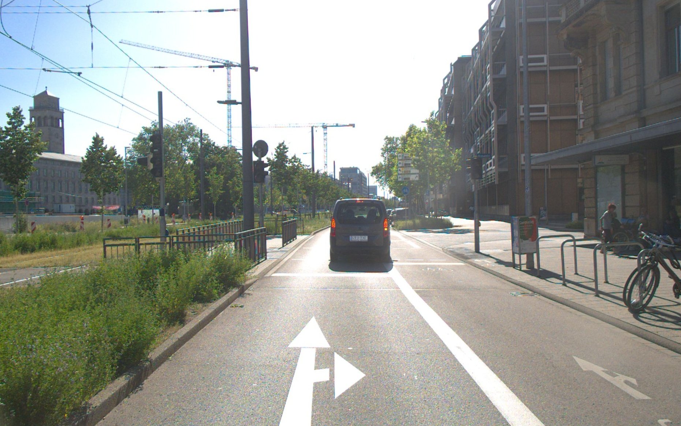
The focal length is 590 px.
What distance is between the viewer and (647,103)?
2014 centimetres

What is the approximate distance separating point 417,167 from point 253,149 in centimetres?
2929

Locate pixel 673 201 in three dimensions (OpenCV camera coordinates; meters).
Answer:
(10.88, -0.37, 19.25)

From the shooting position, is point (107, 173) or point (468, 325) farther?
point (107, 173)

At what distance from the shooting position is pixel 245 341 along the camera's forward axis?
6.99m

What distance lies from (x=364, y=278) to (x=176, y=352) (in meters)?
7.40

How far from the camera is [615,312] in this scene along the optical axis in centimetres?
860

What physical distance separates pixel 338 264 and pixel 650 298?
8993mm

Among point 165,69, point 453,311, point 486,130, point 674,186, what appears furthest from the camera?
point 486,130

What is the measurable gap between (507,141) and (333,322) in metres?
49.1

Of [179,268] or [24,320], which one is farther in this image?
[179,268]

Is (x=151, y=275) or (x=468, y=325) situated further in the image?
(x=151, y=275)

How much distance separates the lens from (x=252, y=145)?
699 inches

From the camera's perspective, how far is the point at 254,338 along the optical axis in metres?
7.13

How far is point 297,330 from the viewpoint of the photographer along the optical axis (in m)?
7.62

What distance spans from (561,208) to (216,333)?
160ft

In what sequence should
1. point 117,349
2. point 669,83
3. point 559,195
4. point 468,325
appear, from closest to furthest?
1. point 117,349
2. point 468,325
3. point 669,83
4. point 559,195

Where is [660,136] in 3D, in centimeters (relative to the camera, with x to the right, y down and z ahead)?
(904, -205, 1666)

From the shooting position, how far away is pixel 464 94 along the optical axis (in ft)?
256

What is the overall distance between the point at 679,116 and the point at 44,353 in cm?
1953

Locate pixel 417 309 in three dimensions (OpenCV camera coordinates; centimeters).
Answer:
(122, 145, 937)

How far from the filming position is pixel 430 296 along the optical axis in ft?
34.8

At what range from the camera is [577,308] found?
30.4 feet
